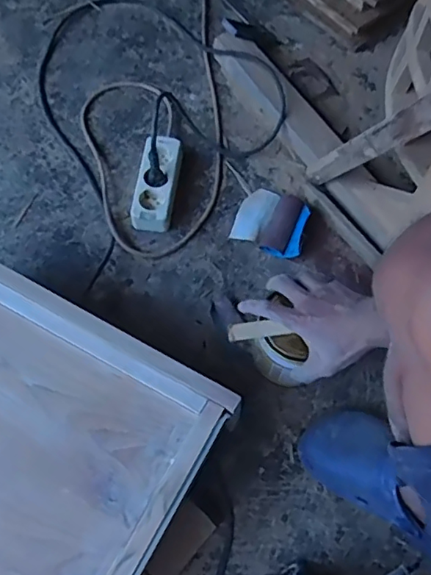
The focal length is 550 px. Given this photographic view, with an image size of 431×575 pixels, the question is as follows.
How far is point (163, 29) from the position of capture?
1.026 metres

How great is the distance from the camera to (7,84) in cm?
96.5

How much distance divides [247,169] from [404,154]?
0.838 ft

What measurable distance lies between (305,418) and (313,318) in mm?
170

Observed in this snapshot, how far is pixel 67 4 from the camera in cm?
103.9

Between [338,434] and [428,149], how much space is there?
387mm

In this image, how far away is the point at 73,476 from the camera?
0.565m

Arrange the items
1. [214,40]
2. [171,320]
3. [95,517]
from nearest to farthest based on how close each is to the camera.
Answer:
[95,517] → [171,320] → [214,40]

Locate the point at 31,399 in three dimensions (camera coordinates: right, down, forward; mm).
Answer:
(-196, 120, 597)

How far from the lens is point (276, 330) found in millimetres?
649

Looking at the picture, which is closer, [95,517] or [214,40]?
[95,517]

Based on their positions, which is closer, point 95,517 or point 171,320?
point 95,517

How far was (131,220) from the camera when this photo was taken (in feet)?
2.721

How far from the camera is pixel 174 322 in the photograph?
79.5cm

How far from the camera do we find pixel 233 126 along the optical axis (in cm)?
92.6

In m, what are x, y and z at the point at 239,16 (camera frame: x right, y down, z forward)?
(0.046, -0.505, 1.032)

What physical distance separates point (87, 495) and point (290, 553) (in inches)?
10.53

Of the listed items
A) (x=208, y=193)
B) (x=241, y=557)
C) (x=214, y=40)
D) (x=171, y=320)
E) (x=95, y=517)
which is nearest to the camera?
(x=95, y=517)

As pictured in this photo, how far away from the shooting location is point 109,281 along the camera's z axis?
81.4 cm

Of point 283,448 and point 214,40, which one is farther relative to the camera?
point 214,40

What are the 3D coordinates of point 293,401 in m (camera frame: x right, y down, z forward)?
(0.105, 0.153, 0.731)

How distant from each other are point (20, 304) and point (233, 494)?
0.348 metres

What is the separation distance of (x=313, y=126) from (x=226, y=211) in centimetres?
19.9
